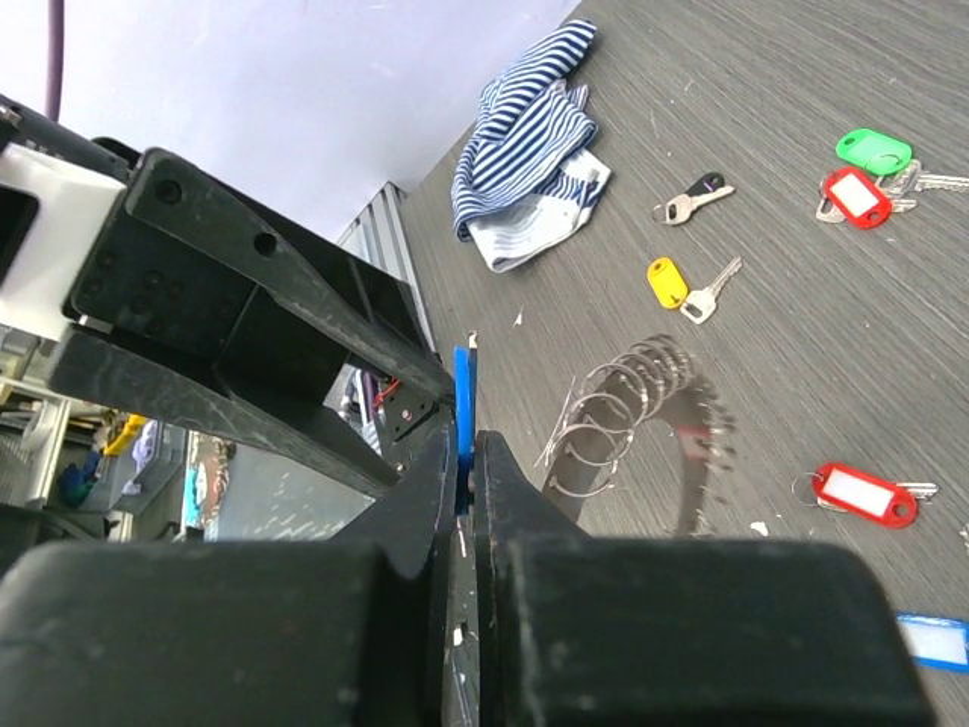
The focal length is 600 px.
Prompt: In standard image coordinates, where y grows downward, which of the green tag at (869,150) or the red-tagged key at (842,485) has the larger y value?
Response: the red-tagged key

Prompt: To help someone find the yellow-tagged key at (668,283), should I tell them to look left of the red-tagged key at (842,485) in the image?
Response: yes

Prompt: Cropping slivers off the image's upper edge, which object is lost sooner, the yellow-tagged key at (668,283) or the green tag at (869,150)?
Response: the green tag

Prompt: To place a cup beside the yellow-tagged key at (668,283) on the side away from the green tag at (869,150), should it go left or right of the yellow-tagged key at (668,283) in the image?
Response: left

Prompt: The green tag at (869,150) should sit in the middle of the final image. Adding canvas is not allowed, only trimming: which side, right or left?
Response: left

